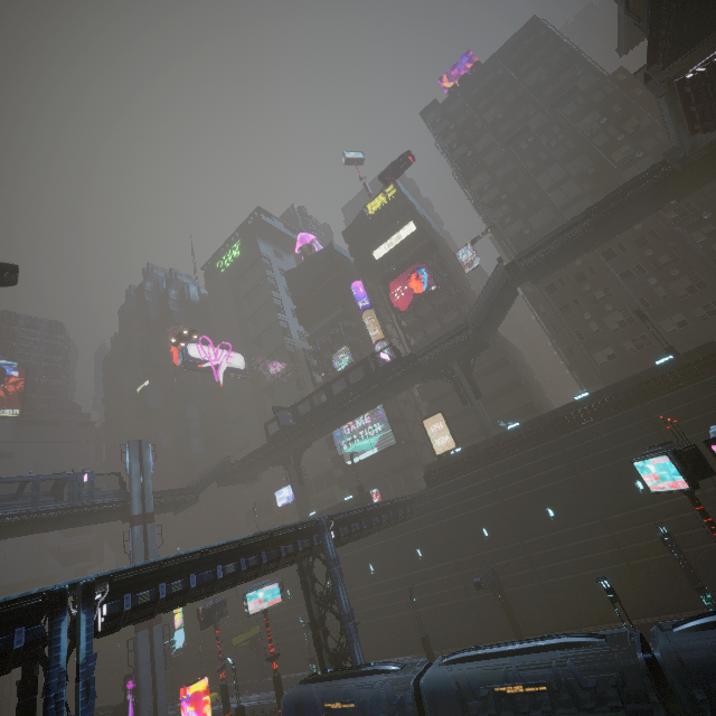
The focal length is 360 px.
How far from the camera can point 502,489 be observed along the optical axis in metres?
29.3

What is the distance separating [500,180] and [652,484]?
42427mm

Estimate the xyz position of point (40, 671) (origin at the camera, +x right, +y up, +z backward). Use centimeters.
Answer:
(-3898, -3857, -4400)

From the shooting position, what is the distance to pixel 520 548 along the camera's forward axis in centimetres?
2784

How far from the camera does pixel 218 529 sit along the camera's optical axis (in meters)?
72.5

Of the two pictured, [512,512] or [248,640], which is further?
[248,640]

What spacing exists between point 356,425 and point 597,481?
31.2 meters

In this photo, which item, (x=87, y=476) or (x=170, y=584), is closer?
(x=170, y=584)

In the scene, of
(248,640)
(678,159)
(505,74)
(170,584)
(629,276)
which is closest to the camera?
(170,584)

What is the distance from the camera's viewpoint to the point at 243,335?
79750 millimetres

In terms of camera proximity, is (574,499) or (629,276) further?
(629,276)

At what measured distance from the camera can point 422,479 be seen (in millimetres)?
46688

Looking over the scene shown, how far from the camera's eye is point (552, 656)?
13.4 meters

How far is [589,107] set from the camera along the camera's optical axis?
132 feet

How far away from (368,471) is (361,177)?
48.4 metres

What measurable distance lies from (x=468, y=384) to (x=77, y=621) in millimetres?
32343

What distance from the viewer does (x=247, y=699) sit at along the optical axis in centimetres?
3506

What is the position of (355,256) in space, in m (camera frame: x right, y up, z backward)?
(-0.46, 16.72, -59.12)

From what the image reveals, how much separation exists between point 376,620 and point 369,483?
18.2m

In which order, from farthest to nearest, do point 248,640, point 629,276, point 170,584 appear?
point 248,640, point 629,276, point 170,584

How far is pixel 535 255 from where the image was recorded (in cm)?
3191

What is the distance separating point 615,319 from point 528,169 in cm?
2036

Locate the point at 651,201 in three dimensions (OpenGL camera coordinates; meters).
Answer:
(24.21, 12.87, -29.52)
